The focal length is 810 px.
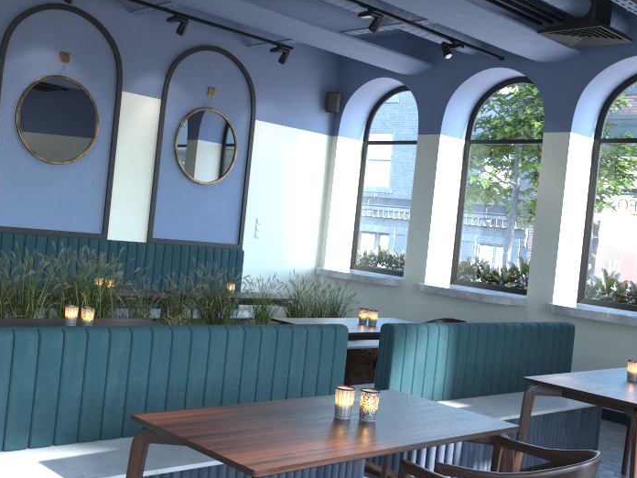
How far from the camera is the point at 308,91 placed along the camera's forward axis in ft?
33.0

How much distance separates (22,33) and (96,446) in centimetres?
520

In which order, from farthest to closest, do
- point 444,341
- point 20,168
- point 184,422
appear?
point 20,168 → point 444,341 → point 184,422

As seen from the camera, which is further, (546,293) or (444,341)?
(546,293)

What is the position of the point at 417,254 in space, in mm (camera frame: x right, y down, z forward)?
(1129, 171, 9282)

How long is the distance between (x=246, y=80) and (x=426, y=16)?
2.91 metres

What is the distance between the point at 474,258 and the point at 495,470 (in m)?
6.13

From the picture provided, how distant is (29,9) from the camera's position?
7.48 metres

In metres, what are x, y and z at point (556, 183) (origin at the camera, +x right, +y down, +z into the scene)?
(2.36, -0.55, 8.10)

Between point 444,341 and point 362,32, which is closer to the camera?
point 444,341

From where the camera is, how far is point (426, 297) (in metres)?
9.16

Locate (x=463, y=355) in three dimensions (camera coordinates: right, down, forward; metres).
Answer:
(0.96, 0.78, 5.44)

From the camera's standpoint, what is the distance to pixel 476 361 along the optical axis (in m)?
5.55

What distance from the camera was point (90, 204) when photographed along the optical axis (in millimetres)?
8103

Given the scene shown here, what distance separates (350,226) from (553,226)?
3156 mm

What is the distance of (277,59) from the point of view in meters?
9.67

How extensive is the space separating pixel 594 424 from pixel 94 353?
12.9 ft

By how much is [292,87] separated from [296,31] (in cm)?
189

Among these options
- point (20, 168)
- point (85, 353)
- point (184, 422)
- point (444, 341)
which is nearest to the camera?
point (184, 422)

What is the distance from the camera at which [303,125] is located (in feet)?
32.9

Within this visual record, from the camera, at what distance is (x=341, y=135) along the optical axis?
34.0ft

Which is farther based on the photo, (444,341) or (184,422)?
(444,341)

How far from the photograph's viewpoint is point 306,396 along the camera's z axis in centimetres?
444
